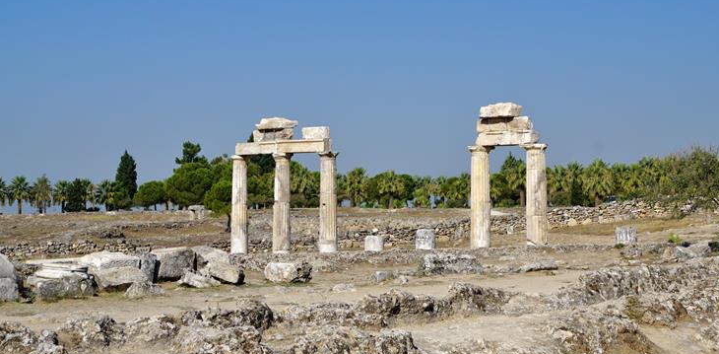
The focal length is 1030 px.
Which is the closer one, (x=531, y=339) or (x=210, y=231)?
(x=531, y=339)

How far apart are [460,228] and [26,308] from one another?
3894cm

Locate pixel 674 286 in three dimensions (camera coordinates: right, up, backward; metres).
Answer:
(6.78, -2.36, -22.23)

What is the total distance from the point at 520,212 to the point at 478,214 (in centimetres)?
2537

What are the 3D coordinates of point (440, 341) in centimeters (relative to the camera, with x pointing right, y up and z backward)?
(118, -238, -1494)

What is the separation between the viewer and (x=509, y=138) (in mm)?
39484

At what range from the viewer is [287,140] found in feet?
134

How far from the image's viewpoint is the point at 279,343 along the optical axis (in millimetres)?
14300

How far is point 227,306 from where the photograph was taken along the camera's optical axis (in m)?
20.1

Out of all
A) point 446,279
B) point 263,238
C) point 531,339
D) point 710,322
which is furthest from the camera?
point 263,238

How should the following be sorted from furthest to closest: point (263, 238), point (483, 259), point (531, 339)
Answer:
point (263, 238) → point (483, 259) → point (531, 339)

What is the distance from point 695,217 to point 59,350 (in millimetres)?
48577

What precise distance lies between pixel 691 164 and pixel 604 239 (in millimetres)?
12168

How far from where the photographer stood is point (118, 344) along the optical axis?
14015 millimetres

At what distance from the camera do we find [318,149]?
40156 millimetres

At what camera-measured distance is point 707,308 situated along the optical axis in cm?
1951

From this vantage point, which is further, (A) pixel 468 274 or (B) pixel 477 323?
(A) pixel 468 274

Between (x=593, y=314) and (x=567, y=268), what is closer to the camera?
(x=593, y=314)

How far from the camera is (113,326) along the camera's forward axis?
47.1 ft

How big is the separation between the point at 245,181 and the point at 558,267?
16.1 metres

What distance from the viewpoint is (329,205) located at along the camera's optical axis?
134 ft

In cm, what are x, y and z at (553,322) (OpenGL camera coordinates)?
(307, -231, -1638)

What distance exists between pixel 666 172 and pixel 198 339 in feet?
101
